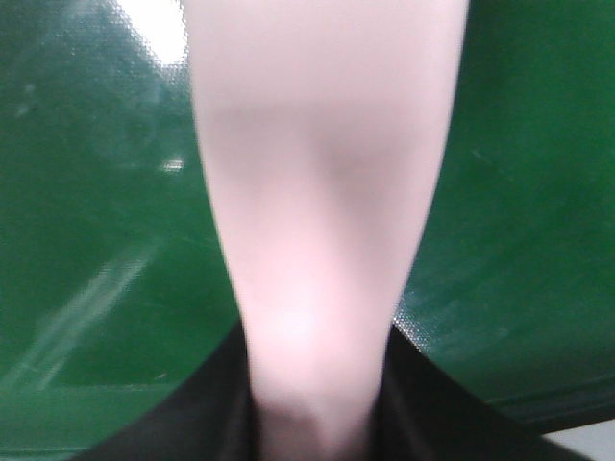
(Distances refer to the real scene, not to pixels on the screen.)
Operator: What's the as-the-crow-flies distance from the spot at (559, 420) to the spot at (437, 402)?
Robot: about 12.1 cm
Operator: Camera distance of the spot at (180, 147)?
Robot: about 14.6 cm
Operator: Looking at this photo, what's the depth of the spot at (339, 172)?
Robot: about 7.6 cm
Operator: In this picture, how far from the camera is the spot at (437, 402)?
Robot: about 8.0 cm
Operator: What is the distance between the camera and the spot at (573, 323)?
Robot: about 17.1 cm
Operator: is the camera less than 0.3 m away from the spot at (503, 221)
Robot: yes
